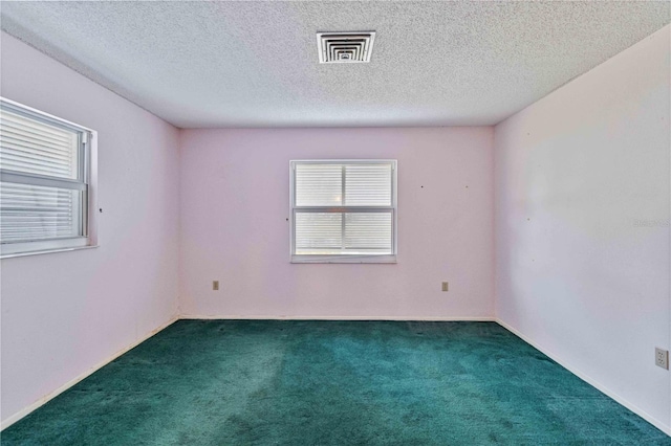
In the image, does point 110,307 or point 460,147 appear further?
point 460,147

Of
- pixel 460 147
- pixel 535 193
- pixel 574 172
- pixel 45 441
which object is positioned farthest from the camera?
pixel 460 147

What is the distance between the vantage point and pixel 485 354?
2.74 m

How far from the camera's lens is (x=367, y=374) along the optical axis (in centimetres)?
240

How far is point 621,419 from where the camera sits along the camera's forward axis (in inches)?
73.5

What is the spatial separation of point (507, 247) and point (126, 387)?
147 inches

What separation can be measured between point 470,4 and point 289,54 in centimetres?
109

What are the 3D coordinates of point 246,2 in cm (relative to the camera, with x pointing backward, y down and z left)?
(-153, -111, 44)

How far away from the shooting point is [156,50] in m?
1.96

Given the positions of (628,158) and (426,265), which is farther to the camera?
(426,265)

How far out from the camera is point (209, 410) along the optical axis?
1.94 metres

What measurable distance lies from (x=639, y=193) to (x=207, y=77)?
3.04m

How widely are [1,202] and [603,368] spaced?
4097mm

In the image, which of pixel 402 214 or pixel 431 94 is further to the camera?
pixel 402 214

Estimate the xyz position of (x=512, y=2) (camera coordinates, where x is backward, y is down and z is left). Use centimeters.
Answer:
(-153, -111, -89)

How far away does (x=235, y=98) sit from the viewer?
9.00 ft

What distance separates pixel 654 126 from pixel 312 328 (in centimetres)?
319

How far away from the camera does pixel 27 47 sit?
1.92 metres

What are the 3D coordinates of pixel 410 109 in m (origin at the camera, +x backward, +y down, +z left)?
(-3.01, -1.12, -0.74)

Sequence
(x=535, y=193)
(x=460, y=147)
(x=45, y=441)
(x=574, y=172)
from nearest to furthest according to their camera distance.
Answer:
(x=45, y=441) < (x=574, y=172) < (x=535, y=193) < (x=460, y=147)

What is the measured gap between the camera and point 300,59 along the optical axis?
2.07 meters

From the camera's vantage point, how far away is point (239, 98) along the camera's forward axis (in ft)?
9.00

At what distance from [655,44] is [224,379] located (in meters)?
3.57
